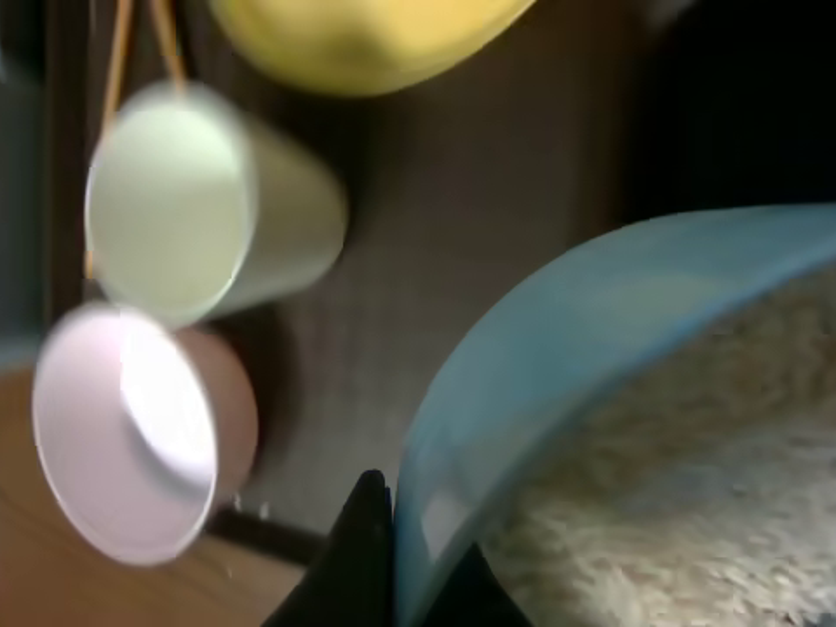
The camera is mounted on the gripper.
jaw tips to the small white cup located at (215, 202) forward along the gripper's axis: 6.7 in
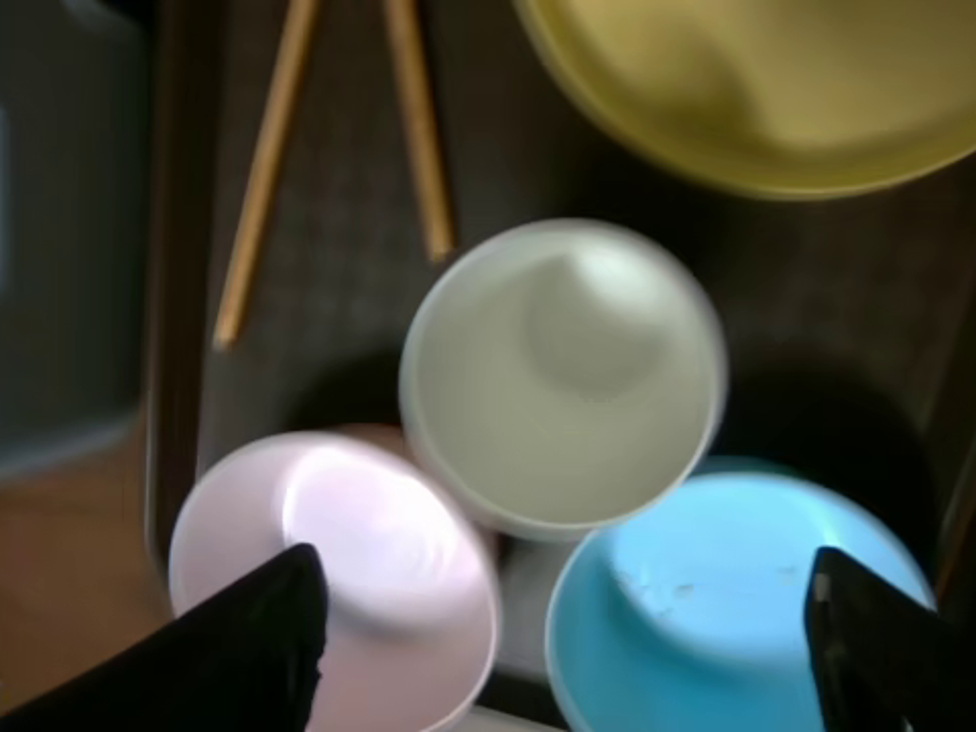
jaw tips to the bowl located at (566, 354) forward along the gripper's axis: 5.8 in
